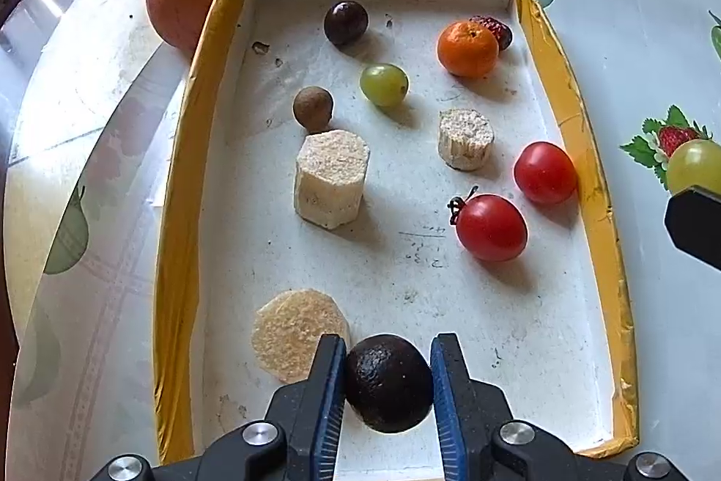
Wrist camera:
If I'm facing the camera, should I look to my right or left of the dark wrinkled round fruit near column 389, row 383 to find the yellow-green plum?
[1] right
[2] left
2

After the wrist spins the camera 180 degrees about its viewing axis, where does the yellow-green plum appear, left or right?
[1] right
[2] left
2

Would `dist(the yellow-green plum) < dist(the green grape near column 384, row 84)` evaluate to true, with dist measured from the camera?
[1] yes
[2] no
1

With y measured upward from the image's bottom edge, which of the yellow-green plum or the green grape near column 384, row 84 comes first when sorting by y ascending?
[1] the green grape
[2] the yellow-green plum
2

